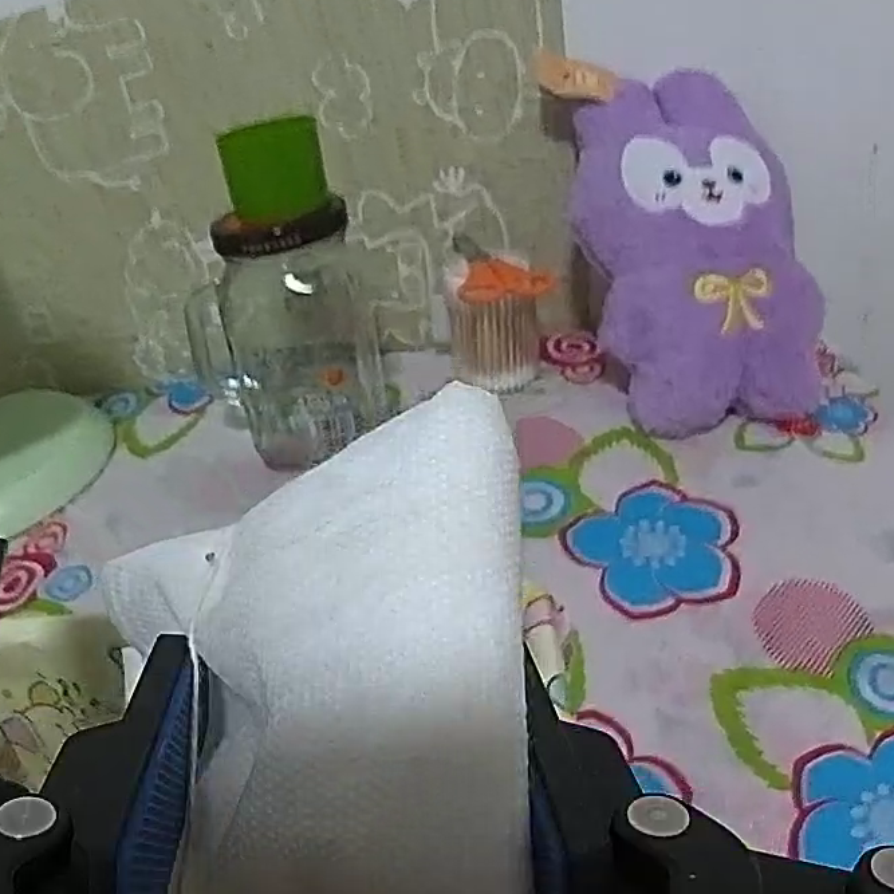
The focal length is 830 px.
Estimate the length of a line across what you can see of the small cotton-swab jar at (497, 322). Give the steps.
Physical span ≈ 5.5 cm
Opposite edges: (449, 314), (539, 330)
Span in the image = √((539 − 449)² + (330 − 314)²) = 91 px
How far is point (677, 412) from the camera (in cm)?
41.5
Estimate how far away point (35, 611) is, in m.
0.398
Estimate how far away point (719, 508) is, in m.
0.369
